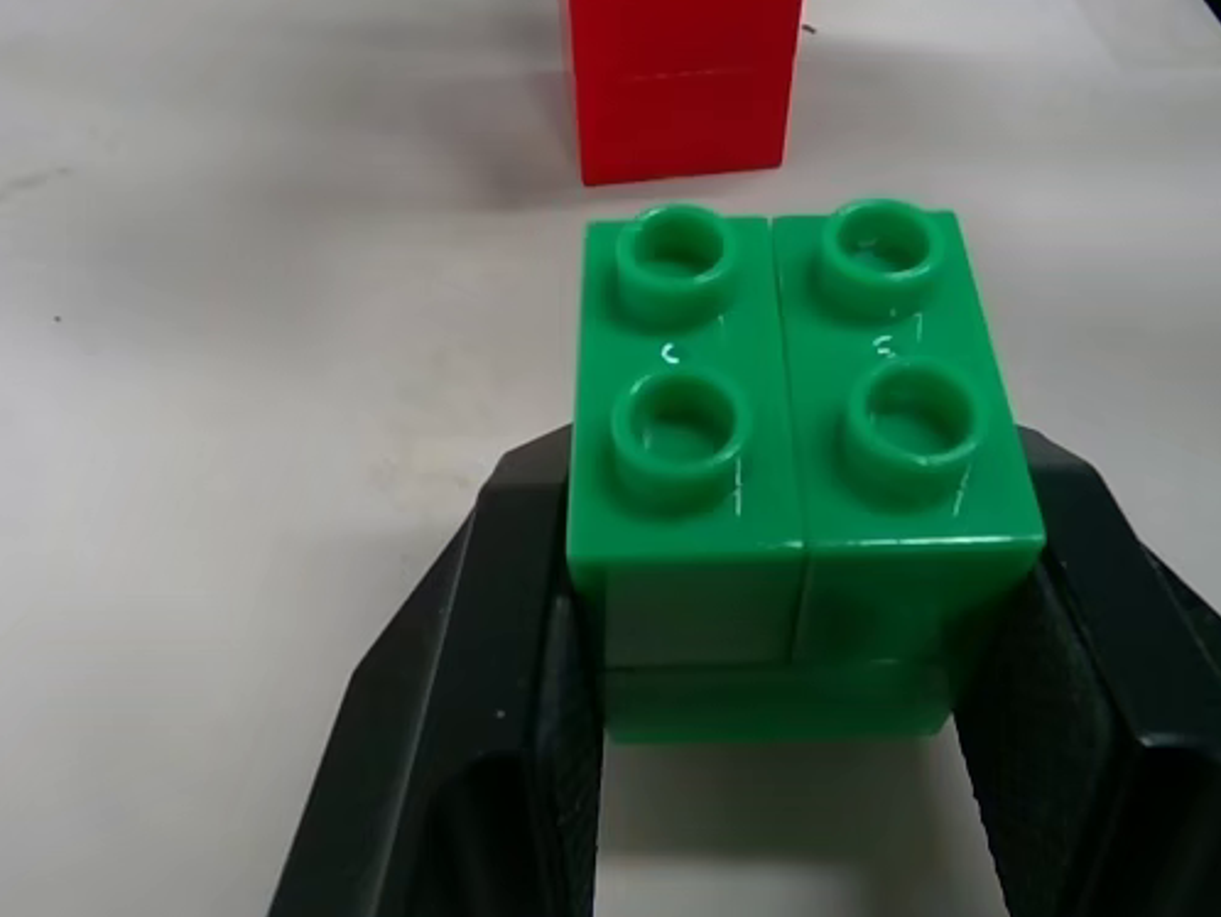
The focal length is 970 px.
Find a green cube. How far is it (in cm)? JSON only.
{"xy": [682, 518], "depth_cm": 6.8}
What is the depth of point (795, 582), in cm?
6.9
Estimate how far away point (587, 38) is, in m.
0.127
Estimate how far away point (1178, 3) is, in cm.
17.9
